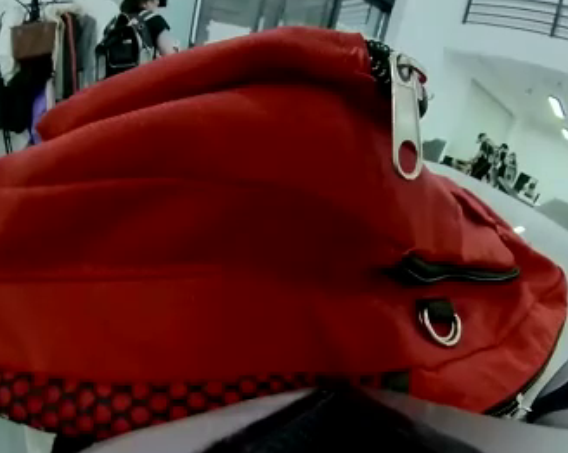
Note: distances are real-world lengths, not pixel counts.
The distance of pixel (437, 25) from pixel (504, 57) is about 118.0 cm.
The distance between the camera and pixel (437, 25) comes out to 323.6 cm.
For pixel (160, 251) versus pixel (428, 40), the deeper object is pixel (428, 40).
